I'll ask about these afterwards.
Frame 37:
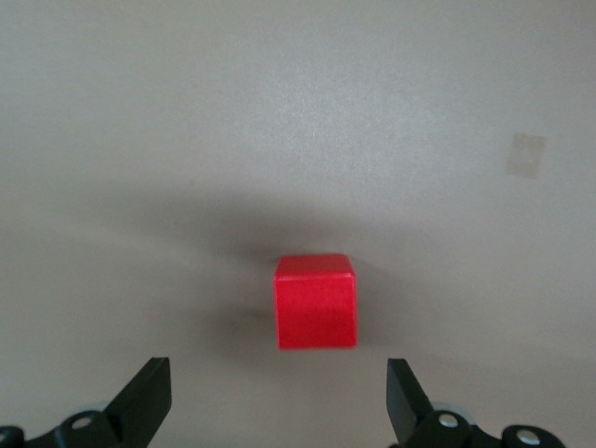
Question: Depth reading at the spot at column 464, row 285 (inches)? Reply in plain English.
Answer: From the lens, the spot at column 464, row 285 is about 10.5 inches away.

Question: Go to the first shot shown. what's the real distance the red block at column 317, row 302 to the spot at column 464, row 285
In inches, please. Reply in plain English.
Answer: The spot at column 464, row 285 lies at a distance from the red block at column 317, row 302 of about 4.7 inches.

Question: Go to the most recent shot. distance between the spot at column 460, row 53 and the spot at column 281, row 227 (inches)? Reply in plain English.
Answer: From the spot at column 460, row 53 to the spot at column 281, row 227 it is 6.6 inches.

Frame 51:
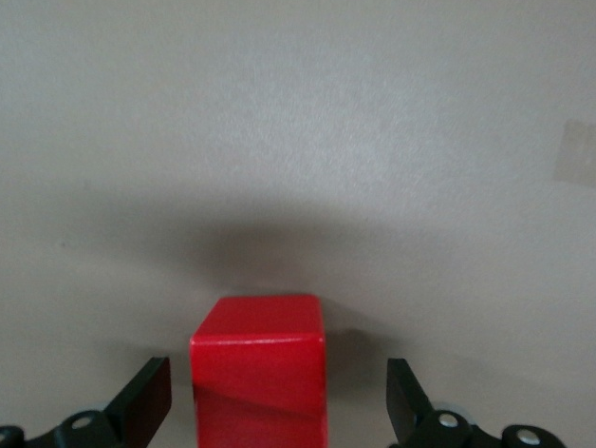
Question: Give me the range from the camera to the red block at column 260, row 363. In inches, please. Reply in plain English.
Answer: Along the camera's viewing axis, the red block at column 260, row 363 is 5.3 inches out.

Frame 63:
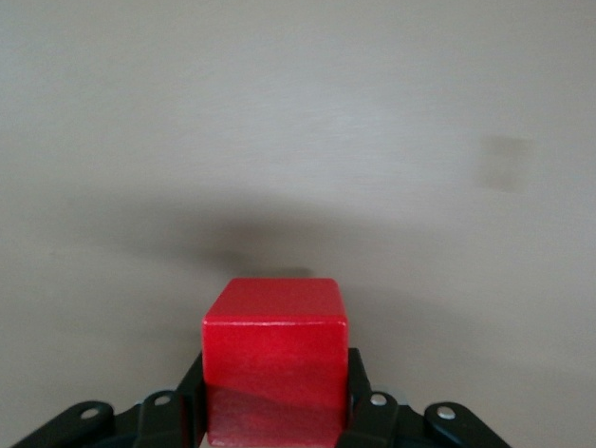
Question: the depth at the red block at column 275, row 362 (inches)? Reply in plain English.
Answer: Along the camera's viewing axis, the red block at column 275, row 362 is 4.8 inches out.

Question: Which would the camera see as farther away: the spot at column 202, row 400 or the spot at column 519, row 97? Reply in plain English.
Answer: Between the spot at column 202, row 400 and the spot at column 519, row 97, the object deeper in the scene is the spot at column 519, row 97.

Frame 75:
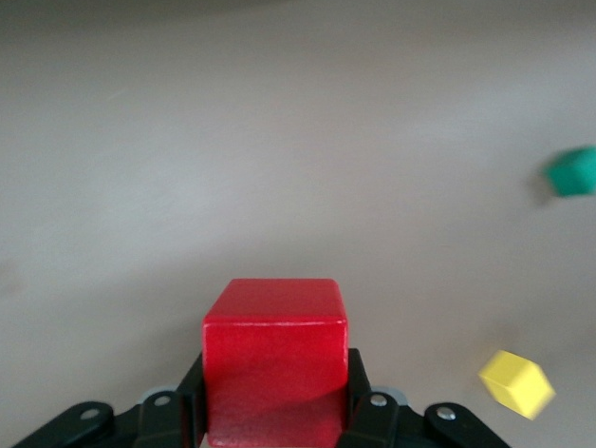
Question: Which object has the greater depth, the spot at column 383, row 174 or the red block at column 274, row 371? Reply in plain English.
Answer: Between the spot at column 383, row 174 and the red block at column 274, row 371, the more distant from the lens is the spot at column 383, row 174.

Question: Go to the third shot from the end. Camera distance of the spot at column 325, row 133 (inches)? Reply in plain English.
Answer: From where the picture was taken, the spot at column 325, row 133 is about 6.7 inches away.

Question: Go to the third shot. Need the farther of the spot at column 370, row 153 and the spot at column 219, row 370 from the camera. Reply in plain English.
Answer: Between the spot at column 370, row 153 and the spot at column 219, row 370, the more distant from the lens is the spot at column 370, row 153.

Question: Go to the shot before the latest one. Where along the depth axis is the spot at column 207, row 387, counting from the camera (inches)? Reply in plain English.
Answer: The camera sees the spot at column 207, row 387 at a depth of 4.9 inches.

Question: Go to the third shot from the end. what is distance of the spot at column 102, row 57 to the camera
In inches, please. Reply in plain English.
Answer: Looking through the camera, the spot at column 102, row 57 is about 6.6 inches away.

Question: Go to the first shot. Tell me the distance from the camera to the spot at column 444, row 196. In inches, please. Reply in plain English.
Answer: From where the picture was taken, the spot at column 444, row 196 is about 10.1 inches away.

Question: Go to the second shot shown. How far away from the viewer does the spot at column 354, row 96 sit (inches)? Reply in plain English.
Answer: Along the camera's viewing axis, the spot at column 354, row 96 is 6.7 inches out.

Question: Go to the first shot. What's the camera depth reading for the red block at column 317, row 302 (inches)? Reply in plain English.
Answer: The camera is separated from the red block at column 317, row 302 by 8.7 inches.

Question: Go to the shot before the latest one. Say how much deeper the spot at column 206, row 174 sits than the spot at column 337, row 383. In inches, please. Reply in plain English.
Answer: Taking the spot at column 337, row 383 as the reference, the spot at column 206, row 174 is farther away by 3.0 inches.

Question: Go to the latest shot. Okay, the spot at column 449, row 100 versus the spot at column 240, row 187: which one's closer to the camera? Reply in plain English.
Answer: Weighing the spot at column 449, row 100 against the spot at column 240, row 187 for camera distance, the nearer is the spot at column 240, row 187.

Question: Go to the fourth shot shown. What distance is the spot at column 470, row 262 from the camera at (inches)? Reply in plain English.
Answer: The z-distance from the camera to the spot at column 470, row 262 is 18.9 inches.

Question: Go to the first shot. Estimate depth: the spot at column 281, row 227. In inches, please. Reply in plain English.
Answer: Looking through the camera, the spot at column 281, row 227 is about 10.4 inches away.

